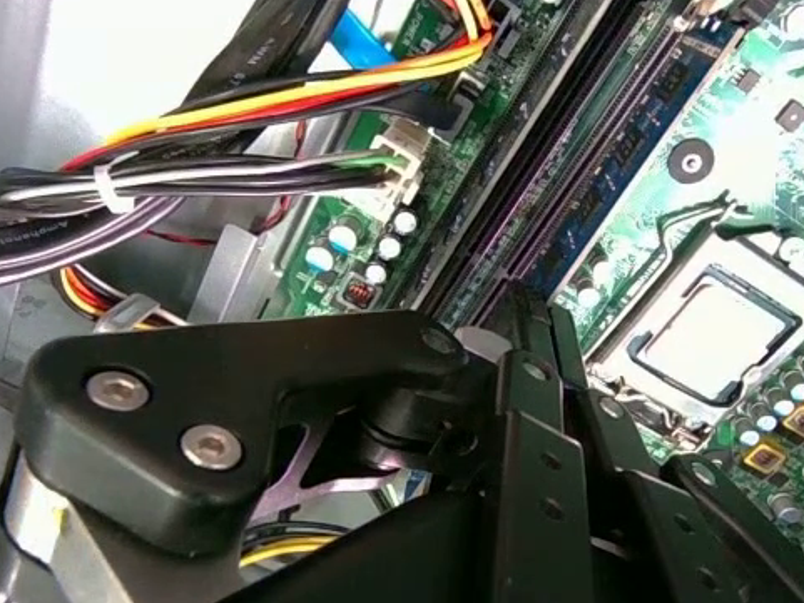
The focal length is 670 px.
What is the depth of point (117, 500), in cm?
7.1
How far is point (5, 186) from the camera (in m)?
0.130
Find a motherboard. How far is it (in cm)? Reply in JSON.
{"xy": [736, 167], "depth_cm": 17.5}
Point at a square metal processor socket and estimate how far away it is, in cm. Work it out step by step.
Pixel: (724, 316)
Opposite edges: (652, 398), (773, 259)
Apparent size = sqrt((773 - 652)^2 + (398 - 259)^2) = 184 px
Actual size ≈ 5.4 cm
Depth = focal length * actual size / apparent size = 670 * 5.4 / 184 = 19.7 cm
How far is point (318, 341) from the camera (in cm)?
10.3
